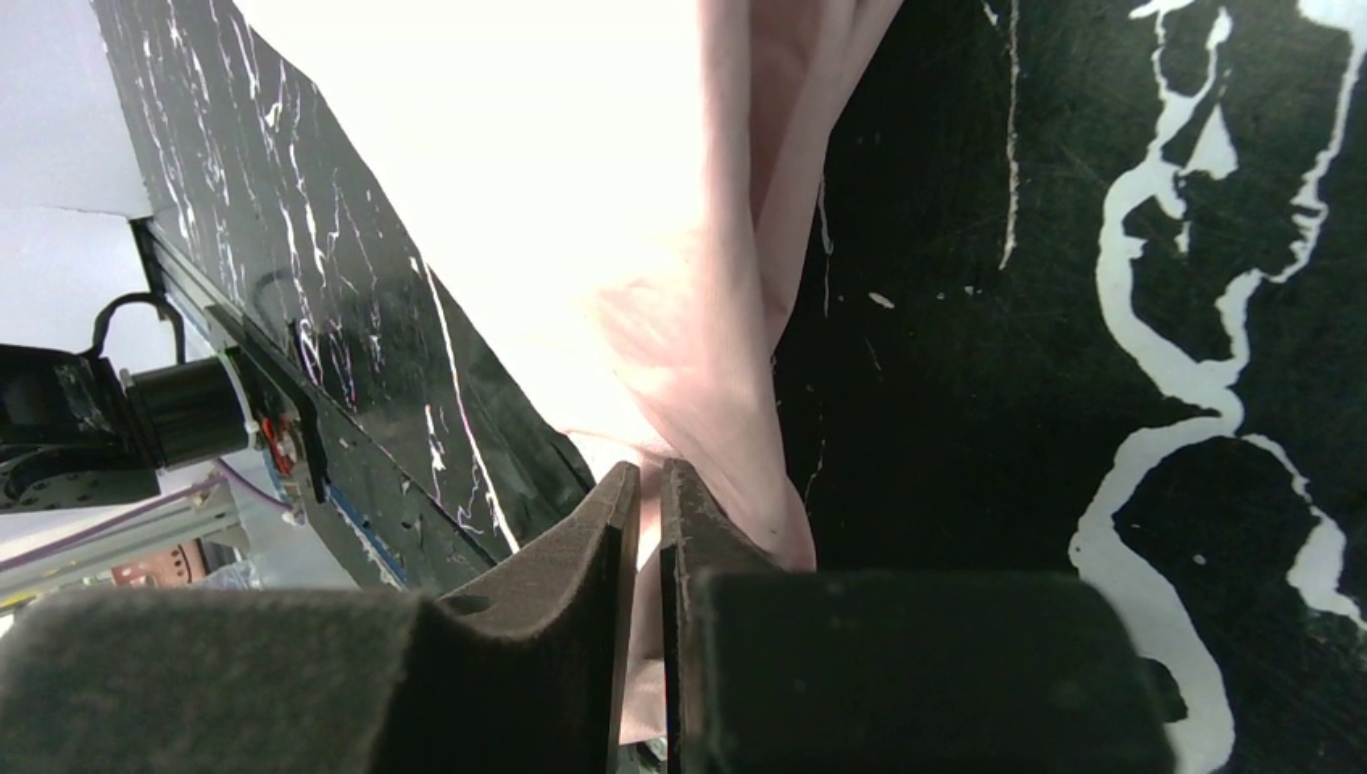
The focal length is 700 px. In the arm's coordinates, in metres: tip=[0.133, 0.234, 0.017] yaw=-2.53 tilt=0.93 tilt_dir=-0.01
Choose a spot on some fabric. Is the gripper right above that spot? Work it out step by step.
Fabric: at (590, 136)
Going straight down, the gripper lands at: (676, 464)
Error right in the image ≈ -0.008 m
Error up in the image ≈ 0.068 m
Image right, in the arm's axes = (cos(yaw), sin(yaw)) = (cos(-2.53), sin(-2.53)) = (-0.819, -0.574)
Image up, in the arm's axes = (-sin(yaw), cos(yaw)) = (0.574, -0.819)
Move = error right × image right + error up × image up = -0.008 × (-0.819, -0.574) + 0.068 × (0.574, -0.819) = (0.046, -0.051) m
Target = tip + move = (0.133, 0.234) + (0.046, -0.051) = (0.179, 0.183) m
Length of the move = √(0.046² + (-0.051)²) = 0.069 m
Lined up (within 0.02 m)? 0.069 ≥ 0.02, so no
